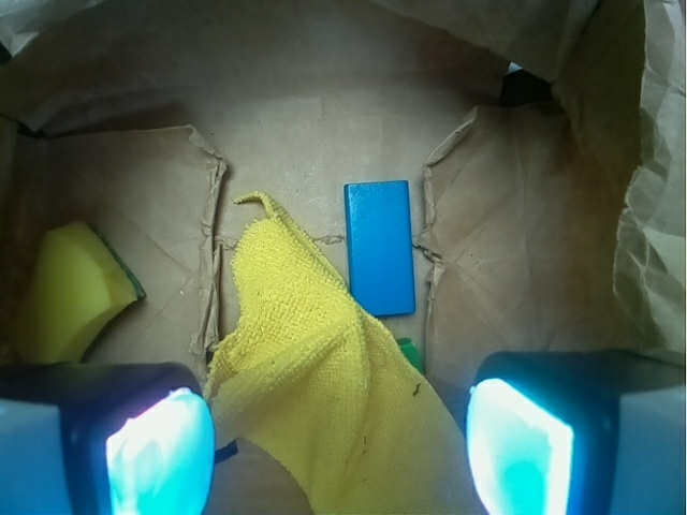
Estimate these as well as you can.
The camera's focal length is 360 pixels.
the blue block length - 2.4 inches
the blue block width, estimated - 1.1 inches
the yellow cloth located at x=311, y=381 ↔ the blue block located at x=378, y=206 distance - 3.2 inches
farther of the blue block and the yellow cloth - the blue block
